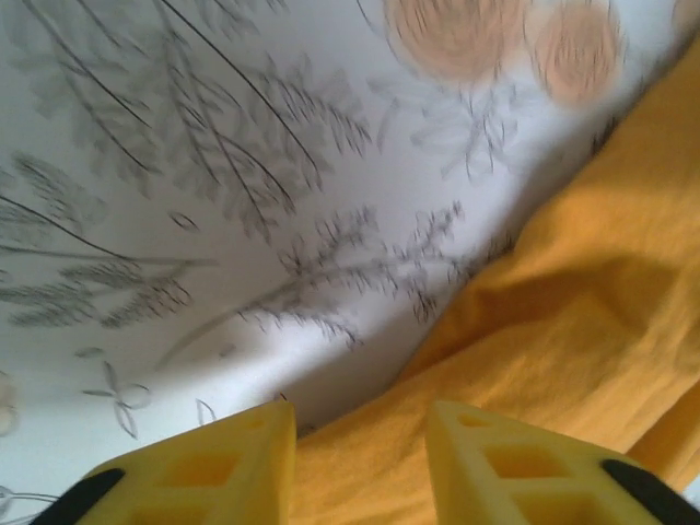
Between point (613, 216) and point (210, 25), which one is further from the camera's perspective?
point (613, 216)

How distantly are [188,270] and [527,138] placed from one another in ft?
0.32

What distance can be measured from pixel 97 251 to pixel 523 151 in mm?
111

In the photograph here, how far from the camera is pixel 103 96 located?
82mm

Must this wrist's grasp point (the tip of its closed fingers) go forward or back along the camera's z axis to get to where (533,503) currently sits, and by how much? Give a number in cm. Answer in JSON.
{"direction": "back", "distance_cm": 3.5}

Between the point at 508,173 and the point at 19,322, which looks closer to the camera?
the point at 19,322

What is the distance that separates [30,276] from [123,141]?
3.3 centimetres

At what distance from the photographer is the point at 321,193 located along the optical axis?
0.10 meters

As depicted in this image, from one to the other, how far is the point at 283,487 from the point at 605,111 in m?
0.13

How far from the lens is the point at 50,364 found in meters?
0.09

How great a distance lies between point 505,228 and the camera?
12.5cm

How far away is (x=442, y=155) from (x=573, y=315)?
5.5 cm

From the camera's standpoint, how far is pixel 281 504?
0.08m

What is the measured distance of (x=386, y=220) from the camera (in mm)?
111

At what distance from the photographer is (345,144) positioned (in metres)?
0.10

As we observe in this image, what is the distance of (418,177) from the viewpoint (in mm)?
111

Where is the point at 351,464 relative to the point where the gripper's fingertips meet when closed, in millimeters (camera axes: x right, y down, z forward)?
(-2, 16, 13)

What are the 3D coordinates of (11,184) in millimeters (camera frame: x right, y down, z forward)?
(-66, -15, 81)

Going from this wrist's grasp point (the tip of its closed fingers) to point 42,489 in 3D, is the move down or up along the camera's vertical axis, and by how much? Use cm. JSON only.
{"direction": "down", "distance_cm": 1.9}

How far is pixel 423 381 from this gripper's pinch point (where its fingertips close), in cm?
2.4

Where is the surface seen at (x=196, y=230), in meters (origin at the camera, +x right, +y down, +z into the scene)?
(-0.035, -0.007, 0.095)

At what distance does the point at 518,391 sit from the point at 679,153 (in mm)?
76

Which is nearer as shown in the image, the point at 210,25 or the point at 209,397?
the point at 210,25

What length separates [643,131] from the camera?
118 mm

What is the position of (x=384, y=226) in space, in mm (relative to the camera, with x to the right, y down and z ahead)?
(8, -9, 111)
